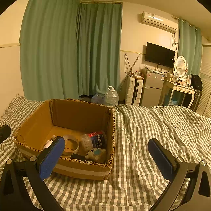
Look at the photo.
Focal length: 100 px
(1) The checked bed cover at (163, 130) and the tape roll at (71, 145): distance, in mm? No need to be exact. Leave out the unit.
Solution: 449
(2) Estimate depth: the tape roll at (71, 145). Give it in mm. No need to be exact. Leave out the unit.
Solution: 373
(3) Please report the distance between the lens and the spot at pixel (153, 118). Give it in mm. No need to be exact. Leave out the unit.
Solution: 545
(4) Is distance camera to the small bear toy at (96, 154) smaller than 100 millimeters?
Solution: no
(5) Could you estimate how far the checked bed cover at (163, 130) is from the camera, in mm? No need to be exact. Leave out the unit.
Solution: 441
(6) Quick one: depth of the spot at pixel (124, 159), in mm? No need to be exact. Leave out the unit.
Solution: 311
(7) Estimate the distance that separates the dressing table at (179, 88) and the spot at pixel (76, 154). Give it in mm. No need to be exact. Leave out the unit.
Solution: 2206
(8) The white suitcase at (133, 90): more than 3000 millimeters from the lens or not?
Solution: no
